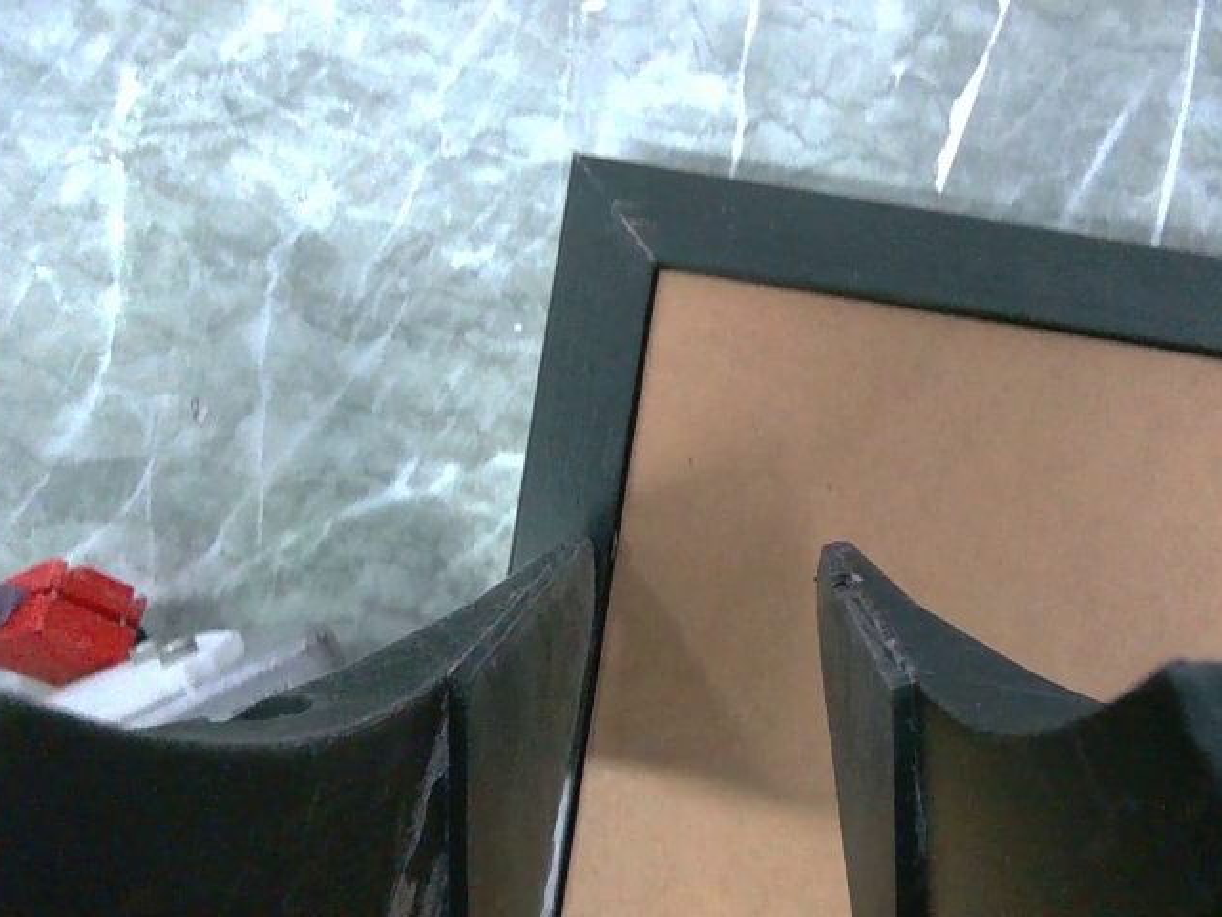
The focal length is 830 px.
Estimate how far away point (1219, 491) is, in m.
0.166
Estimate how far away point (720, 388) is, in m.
0.161
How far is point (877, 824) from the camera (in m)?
0.086
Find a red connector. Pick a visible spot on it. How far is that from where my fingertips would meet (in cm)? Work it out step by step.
Where the fingertips would meet: at (704, 559), depth ≈ 14.9 cm
Red connector: at (65, 635), depth ≈ 14.4 cm
Forward = object depth - fingertip depth = 14.4 - 14.9 = -0.5 cm
Right of the fingertips ≈ -11.2 cm
Down from the fingertips ≈ 1.3 cm
Total distance = sqrt(forward^2 + right^2 + down^2) = sqrt((-0.5)^2 + (-11.2)^2 + 1.3^2) = 11.3 cm
